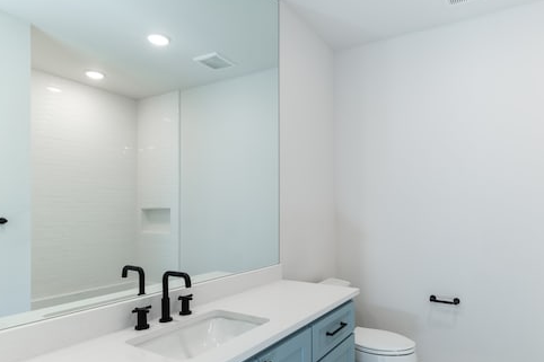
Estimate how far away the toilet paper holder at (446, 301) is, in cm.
242.7
